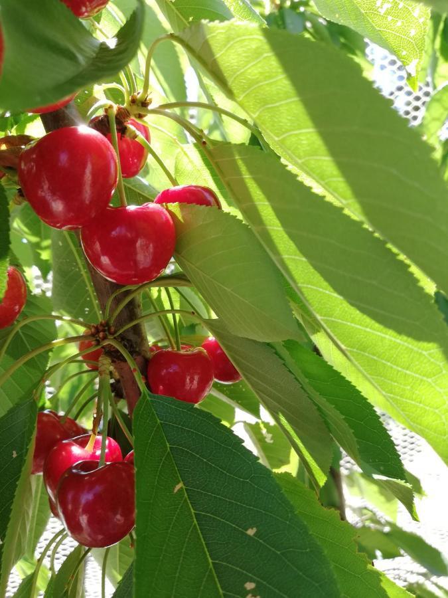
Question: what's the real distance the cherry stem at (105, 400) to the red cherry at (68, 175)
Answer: About 7.5cm, straight-line.

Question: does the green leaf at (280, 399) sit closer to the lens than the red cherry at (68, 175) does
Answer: Nope

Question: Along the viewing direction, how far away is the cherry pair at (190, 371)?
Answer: Maybe 33.0cm.

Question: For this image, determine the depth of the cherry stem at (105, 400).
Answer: Around 31.4cm.

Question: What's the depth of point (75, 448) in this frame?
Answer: About 32.3cm from the camera.

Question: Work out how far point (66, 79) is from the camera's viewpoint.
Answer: Somewhere near 22.4cm.

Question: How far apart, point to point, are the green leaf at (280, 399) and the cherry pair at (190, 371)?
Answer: Around 3.3cm, point to point.

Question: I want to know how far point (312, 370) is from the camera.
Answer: Estimated at 34.0cm.

